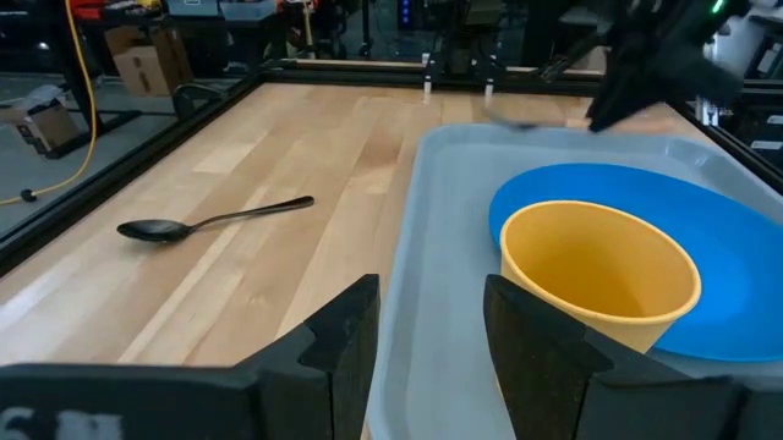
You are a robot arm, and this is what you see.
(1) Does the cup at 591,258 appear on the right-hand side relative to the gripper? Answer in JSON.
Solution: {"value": true}
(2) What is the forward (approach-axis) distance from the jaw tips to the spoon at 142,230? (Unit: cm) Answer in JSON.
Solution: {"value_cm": 21}
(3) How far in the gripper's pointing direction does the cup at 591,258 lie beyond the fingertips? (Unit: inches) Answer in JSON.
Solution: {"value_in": 4}
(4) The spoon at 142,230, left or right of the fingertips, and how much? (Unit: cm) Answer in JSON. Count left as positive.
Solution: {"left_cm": 22}
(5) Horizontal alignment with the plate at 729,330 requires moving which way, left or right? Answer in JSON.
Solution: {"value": "right"}
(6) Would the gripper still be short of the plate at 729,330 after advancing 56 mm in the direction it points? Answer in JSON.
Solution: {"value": true}
